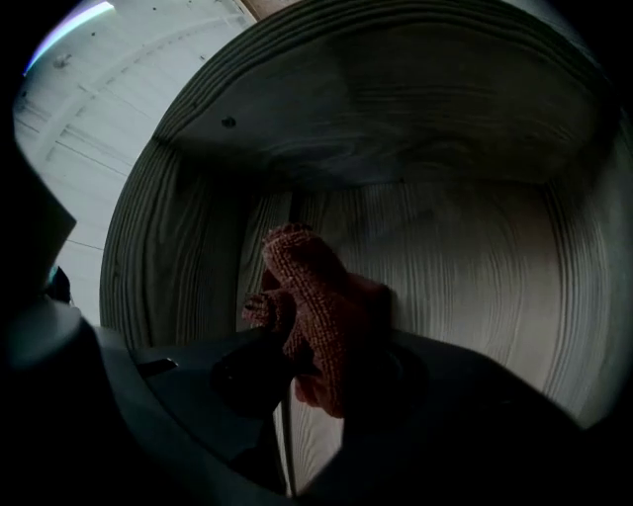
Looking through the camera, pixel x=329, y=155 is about eleven centimetres away.
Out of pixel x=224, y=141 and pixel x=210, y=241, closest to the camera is pixel x=224, y=141.
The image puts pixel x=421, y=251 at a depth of ten centimetres.
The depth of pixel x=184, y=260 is ten centimetres.
